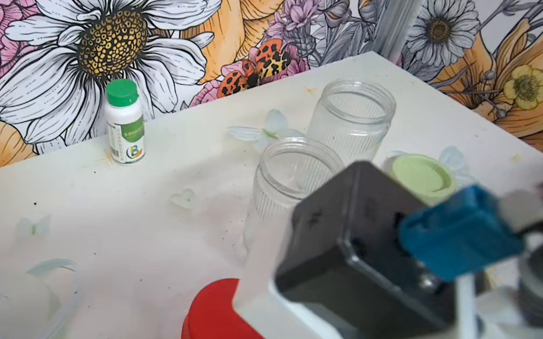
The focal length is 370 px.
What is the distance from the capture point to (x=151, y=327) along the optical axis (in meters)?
0.344

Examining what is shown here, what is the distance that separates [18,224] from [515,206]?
0.469 m

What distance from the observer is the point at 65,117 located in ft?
1.585

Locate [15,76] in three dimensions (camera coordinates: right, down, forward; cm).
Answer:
(-31.8, -11.2, 40.7)

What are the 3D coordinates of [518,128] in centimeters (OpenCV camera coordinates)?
(38.5, -5.5, 74.4)

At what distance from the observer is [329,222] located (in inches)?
3.57

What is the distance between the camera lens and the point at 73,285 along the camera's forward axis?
0.352 m

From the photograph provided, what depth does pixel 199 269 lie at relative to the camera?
0.405 metres

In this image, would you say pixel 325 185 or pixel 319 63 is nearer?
pixel 325 185

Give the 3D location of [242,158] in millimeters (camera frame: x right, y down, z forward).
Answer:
(-47, -15, 553)

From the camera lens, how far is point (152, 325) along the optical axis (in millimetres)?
345

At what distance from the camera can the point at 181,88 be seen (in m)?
0.597

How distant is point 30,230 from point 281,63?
0.504 m

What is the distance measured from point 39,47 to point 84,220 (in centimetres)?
20.8

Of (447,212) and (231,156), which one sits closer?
(447,212)

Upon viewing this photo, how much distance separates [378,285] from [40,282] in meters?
0.387

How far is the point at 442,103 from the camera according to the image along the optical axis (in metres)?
0.742

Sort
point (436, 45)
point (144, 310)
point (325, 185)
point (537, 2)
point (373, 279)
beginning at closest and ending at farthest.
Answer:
point (373, 279)
point (325, 185)
point (144, 310)
point (537, 2)
point (436, 45)

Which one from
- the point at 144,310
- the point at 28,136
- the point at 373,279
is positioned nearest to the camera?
the point at 373,279

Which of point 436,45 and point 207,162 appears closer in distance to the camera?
point 207,162

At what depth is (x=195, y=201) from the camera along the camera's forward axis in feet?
1.561

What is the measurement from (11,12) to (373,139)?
425 mm

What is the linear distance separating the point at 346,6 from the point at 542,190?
707 mm
